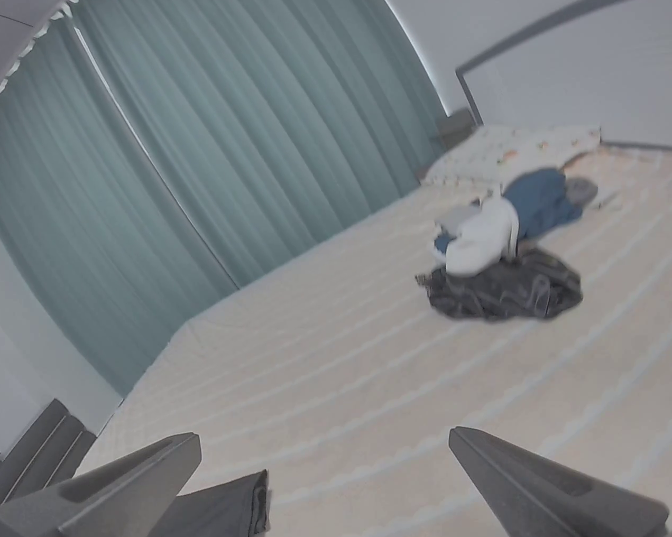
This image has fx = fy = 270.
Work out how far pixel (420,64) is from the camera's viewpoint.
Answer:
144.1 cm
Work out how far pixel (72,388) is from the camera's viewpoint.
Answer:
148.5 cm
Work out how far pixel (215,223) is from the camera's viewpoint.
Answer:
160.0 cm
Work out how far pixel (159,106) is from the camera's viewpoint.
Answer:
133.5 cm
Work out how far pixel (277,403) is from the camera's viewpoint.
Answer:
45.8 cm
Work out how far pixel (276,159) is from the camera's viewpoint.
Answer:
153.7 cm
